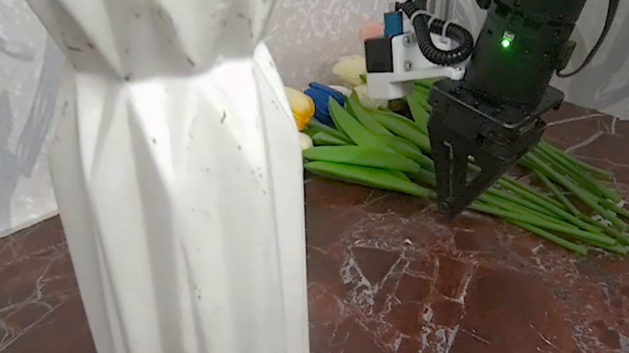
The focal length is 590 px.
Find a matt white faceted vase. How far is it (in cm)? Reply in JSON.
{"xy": [178, 163], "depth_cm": 15.6}
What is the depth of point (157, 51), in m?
0.145
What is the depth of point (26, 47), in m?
0.497
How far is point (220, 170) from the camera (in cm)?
16.2
